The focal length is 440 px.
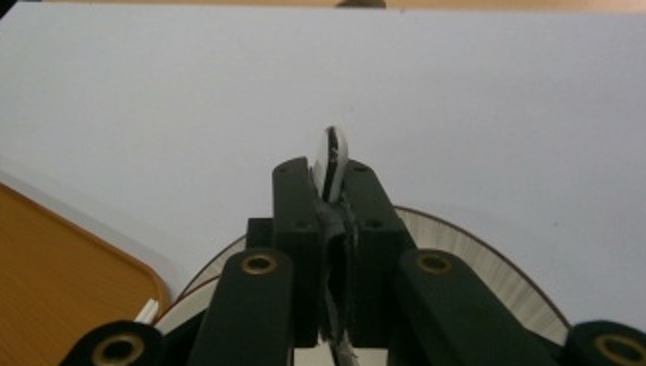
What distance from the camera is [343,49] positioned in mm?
304

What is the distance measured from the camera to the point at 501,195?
215mm

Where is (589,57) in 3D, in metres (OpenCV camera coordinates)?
(0.139, -0.066, 0.238)

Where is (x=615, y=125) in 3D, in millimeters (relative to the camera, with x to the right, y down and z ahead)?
(136, -27, 215)

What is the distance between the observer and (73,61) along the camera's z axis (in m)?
0.43

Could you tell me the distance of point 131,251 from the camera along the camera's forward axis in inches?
10.71

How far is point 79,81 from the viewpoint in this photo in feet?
1.34

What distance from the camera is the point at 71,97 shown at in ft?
1.30

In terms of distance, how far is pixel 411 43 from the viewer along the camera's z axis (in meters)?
0.29

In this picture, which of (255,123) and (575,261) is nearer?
(575,261)

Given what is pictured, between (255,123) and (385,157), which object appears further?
(255,123)

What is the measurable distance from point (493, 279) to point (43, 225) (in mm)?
307

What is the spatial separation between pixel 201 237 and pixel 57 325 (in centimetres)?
10.5

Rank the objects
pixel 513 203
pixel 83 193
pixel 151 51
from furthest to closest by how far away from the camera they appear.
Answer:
pixel 151 51 → pixel 83 193 → pixel 513 203

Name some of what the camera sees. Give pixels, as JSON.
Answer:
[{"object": "white ceramic soup spoon", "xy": [333, 151]}]

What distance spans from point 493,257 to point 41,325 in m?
0.26

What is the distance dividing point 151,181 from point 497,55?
0.779ft

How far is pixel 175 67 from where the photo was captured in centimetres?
36.4
